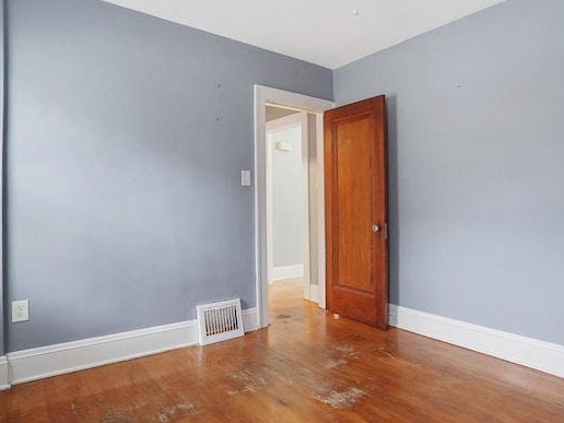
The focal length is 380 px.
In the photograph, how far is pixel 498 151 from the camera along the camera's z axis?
107 inches

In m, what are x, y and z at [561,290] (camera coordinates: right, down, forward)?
(1.79, 0.50, 2.44)

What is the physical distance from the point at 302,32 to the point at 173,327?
2.57m

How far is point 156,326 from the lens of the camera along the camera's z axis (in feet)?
9.47

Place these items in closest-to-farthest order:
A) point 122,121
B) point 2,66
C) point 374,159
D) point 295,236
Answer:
point 2,66, point 122,121, point 374,159, point 295,236

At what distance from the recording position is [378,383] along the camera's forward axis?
7.72 ft

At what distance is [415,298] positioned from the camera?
3.31m

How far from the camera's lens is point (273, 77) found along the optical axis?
3539mm

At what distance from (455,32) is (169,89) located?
2263mm

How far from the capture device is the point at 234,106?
328 cm

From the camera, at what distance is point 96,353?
8.64 ft

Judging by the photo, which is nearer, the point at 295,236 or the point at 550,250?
the point at 550,250

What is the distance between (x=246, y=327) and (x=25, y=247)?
1773mm

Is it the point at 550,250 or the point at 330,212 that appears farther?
the point at 330,212

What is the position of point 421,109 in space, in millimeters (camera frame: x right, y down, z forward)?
(1186, -865, 3236)

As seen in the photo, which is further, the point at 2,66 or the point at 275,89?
the point at 275,89

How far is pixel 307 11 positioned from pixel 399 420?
268cm

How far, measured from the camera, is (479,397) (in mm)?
2182

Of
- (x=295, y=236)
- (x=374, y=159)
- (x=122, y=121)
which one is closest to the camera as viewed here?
(x=122, y=121)

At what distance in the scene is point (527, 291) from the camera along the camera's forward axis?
260cm

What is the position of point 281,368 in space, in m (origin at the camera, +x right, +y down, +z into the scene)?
(0.00, 1.05, 2.57)

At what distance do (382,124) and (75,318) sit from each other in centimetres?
279

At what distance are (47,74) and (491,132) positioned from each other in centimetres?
306
